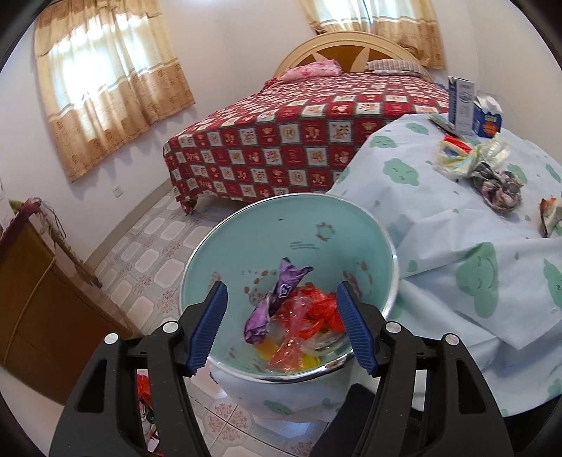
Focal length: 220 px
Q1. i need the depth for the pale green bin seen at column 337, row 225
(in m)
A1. 0.28 metres or so.

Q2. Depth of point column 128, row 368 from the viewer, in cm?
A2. 5 centimetres or so.

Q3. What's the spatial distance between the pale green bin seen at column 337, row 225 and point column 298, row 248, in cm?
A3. 8 centimetres or so.

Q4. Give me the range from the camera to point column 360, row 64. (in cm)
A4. 179 centimetres.

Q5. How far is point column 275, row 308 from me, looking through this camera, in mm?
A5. Approximately 316 millimetres.

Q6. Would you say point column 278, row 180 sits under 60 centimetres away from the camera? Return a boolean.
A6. false

